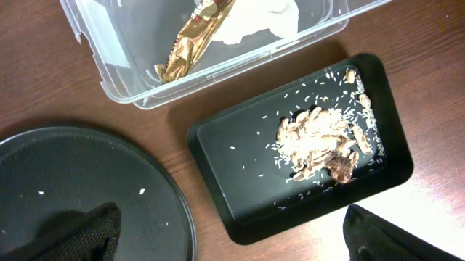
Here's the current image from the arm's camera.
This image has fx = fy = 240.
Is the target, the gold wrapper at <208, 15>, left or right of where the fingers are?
left

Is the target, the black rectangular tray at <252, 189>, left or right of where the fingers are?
right

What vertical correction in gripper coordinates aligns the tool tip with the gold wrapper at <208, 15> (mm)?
up by 79mm

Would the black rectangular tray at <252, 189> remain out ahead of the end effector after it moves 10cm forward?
yes

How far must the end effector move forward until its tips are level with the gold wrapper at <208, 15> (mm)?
227mm

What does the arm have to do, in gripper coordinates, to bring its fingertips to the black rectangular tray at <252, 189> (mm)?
right by 32mm; down by 158mm; forward by 213mm

